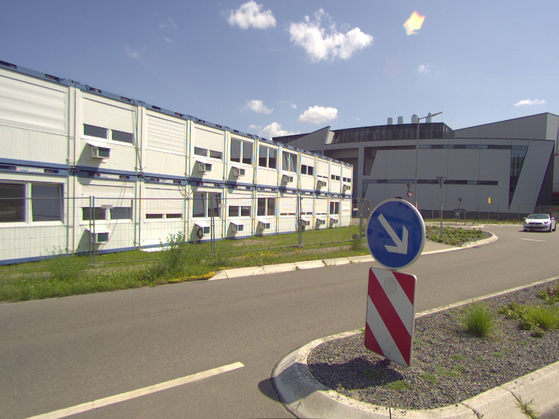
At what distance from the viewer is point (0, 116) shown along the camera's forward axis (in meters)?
9.96

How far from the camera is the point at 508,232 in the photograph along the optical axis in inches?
831

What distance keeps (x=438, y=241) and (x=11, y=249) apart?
15619mm

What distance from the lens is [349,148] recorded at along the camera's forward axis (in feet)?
238

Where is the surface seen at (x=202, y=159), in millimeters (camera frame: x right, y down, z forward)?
(-3648, -2305, 16526)

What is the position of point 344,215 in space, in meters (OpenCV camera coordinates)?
(5.96, 0.55, 31.24)

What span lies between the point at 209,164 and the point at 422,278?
38.7 feet

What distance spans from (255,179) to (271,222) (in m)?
3.05

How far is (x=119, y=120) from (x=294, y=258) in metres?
8.58

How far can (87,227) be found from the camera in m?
9.75

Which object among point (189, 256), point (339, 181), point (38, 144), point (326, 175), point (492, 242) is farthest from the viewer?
point (339, 181)

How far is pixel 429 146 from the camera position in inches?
2436

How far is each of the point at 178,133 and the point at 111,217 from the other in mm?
4532

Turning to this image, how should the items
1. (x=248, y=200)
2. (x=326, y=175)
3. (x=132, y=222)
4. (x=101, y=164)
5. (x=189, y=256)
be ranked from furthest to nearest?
(x=326, y=175)
(x=248, y=200)
(x=132, y=222)
(x=101, y=164)
(x=189, y=256)

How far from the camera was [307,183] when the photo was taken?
82.4 feet

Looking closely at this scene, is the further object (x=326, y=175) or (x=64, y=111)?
(x=326, y=175)

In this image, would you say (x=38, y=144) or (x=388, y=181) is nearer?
(x=38, y=144)

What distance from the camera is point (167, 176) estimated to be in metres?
15.1

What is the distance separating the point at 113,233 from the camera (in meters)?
12.9

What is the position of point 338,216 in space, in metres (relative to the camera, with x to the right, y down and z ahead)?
(5.15, 0.59, 29.91)

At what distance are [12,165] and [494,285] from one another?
1283 centimetres

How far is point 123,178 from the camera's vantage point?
42.7 feet

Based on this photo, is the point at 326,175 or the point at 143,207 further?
the point at 326,175
